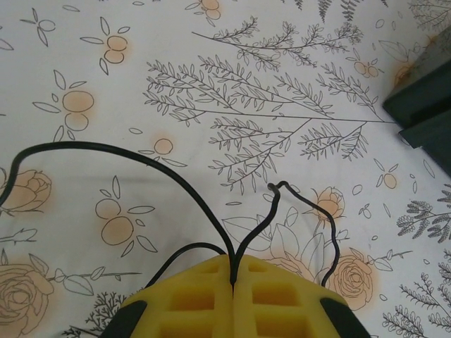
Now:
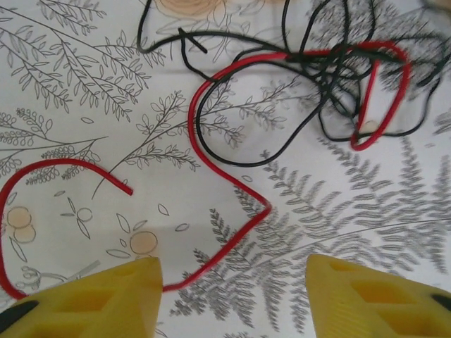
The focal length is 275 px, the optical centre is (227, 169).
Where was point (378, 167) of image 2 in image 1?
out of view
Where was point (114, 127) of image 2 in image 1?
out of view
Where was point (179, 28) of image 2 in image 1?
out of view
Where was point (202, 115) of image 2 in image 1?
out of view
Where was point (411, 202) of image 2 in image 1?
out of view
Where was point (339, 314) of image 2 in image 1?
on the gripper
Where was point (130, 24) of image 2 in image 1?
out of view
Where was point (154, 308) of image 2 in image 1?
on the gripper
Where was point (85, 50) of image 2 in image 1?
out of view
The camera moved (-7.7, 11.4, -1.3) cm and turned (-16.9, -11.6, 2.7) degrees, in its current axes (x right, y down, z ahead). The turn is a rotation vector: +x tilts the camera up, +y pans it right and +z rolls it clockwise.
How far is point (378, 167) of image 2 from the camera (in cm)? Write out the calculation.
Match in image 1: out of view, so can't triangulate
Depth by eye ≈ 13.9 cm
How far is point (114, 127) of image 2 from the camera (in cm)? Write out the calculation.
Match in image 1: out of view, so can't triangulate
Depth by eye ≈ 12.9 cm
